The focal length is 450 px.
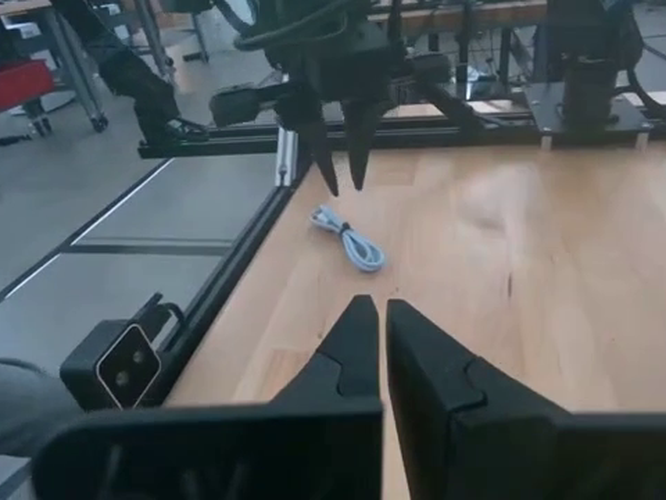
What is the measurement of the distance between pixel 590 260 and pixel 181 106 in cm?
59.6

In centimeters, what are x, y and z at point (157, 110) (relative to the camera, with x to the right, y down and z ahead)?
(-25.6, -20.4, 66.8)

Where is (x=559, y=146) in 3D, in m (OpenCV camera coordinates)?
(0.283, -0.129, 0.546)

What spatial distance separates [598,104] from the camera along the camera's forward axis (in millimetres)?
522

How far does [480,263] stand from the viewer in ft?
1.236

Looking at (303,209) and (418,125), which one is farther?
(418,125)

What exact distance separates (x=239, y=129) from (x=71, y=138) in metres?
3.663

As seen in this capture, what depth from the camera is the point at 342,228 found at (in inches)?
16.83

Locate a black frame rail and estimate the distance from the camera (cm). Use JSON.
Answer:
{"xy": [229, 264], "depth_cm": 42.6}

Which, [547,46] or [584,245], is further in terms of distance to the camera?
[547,46]

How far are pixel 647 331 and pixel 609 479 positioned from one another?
31.7 centimetres

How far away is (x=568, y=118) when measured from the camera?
0.548 metres

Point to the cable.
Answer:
(347,243)

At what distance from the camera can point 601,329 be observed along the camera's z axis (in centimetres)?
29.7

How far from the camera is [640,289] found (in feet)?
1.056

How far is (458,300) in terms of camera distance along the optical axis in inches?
13.50

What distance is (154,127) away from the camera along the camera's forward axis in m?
0.680

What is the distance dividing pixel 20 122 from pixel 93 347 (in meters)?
4.476
